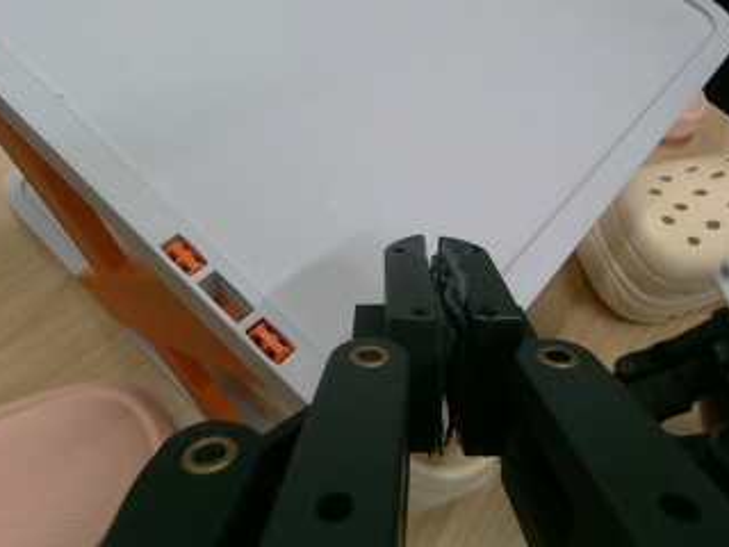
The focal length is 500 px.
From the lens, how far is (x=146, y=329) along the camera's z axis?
0.196 meters

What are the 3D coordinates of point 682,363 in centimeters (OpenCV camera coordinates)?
(13.0, 3.7, 19.6)

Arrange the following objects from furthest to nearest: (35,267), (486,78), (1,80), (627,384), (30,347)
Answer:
(35,267) → (30,347) → (627,384) → (486,78) → (1,80)

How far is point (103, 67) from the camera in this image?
129 millimetres

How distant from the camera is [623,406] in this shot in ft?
0.195

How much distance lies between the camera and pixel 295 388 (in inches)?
3.79

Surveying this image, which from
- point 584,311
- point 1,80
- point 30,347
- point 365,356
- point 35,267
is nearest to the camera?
point 365,356

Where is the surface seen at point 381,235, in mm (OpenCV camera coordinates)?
(4, -9, 121)

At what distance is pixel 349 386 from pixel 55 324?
25.5cm

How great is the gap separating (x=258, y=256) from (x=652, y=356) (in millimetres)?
175

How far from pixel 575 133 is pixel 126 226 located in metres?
0.129

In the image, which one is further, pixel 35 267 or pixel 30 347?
pixel 35 267

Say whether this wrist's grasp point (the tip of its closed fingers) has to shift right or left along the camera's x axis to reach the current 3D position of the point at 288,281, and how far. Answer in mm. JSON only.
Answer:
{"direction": "left", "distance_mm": 31}

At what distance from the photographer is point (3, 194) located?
295 mm

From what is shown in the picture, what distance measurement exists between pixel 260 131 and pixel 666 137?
42.6 centimetres

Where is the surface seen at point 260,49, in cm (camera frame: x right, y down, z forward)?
(-3.0, -6.5, 14.4)

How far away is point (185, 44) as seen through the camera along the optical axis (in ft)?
0.456

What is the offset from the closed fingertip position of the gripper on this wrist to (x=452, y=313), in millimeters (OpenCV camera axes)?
(1, 5, -27)

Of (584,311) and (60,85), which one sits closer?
(60,85)

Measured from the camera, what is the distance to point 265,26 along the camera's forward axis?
0.149m

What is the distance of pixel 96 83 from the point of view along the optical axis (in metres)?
0.126

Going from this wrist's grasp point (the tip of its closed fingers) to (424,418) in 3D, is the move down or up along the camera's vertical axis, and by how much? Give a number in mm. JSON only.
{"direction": "down", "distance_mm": 22}

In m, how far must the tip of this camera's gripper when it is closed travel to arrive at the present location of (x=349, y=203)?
0.029

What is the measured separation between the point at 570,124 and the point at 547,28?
1.91 inches

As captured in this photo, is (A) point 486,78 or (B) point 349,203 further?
(A) point 486,78

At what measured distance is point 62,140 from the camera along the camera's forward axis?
4.52 inches

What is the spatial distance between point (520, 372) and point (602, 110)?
0.126 meters
